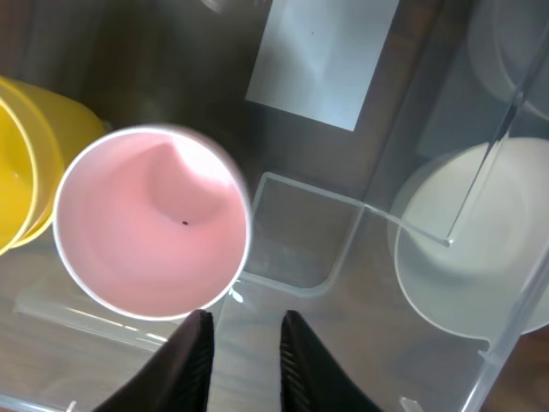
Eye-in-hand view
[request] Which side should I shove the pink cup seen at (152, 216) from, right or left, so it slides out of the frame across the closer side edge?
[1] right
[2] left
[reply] 1
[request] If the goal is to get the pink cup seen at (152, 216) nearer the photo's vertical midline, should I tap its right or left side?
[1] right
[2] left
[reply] 2
